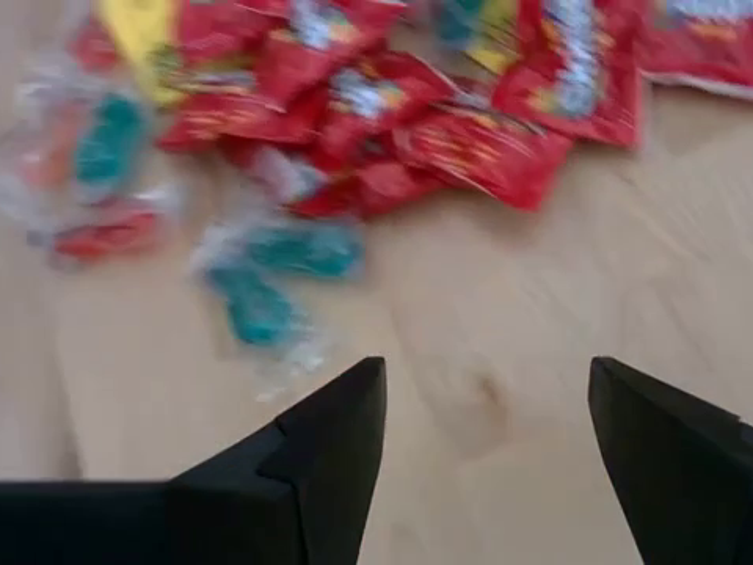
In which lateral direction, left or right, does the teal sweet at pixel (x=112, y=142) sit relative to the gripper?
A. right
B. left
B
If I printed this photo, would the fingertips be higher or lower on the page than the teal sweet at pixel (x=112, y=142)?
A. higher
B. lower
B
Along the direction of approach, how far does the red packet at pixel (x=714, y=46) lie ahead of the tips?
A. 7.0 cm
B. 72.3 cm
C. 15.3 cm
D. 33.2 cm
C
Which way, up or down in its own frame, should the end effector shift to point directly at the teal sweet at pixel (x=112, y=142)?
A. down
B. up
B
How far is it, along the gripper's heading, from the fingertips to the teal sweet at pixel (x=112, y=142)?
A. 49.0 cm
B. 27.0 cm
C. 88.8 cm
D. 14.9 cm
D
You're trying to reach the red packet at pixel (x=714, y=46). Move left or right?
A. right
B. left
A
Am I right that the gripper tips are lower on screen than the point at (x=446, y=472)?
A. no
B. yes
A
